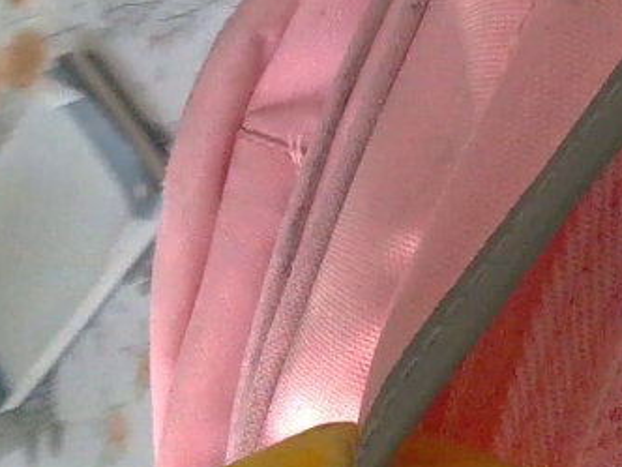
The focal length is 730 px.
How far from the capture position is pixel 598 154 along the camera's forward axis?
0.07m

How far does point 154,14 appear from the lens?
31.7 centimetres

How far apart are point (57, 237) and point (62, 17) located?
0.11 meters

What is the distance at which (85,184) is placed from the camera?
0.32 meters

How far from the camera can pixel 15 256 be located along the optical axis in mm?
344

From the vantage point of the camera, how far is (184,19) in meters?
0.31

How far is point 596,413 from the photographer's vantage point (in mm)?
111

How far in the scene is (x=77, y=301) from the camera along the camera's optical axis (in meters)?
0.33

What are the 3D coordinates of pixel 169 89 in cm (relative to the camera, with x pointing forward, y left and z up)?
(31.1, 6.0, 6.2)

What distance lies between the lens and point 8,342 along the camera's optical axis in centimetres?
34.6

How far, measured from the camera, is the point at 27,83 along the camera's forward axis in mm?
363

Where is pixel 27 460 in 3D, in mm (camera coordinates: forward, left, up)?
(359, 134, -106)

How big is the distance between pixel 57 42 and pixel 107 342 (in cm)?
14.4

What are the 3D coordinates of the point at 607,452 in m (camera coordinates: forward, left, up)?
(0.111, -0.045, -0.033)
